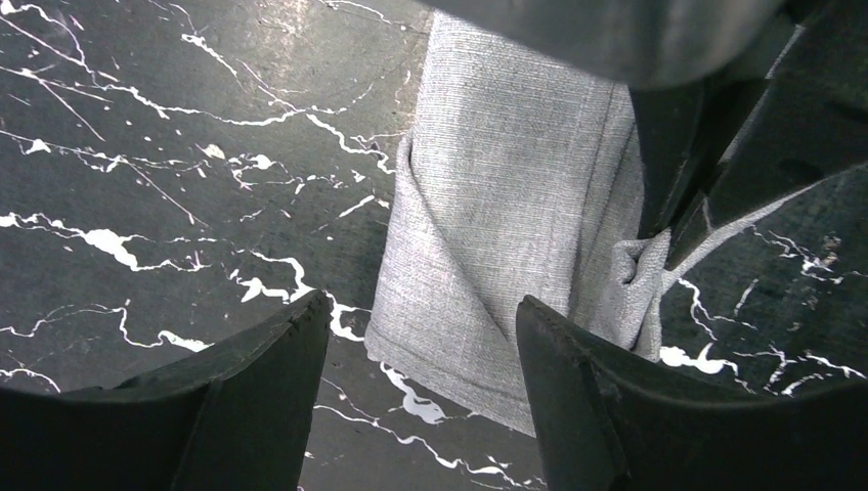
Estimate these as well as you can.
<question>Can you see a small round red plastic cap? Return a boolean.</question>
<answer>False</answer>
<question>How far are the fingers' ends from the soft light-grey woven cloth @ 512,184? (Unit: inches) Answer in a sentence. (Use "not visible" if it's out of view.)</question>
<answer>The gap between the jaw tips and the soft light-grey woven cloth @ 512,184 is about 2.3 inches.</answer>
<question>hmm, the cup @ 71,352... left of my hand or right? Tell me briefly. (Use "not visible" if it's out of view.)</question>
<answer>not visible</answer>
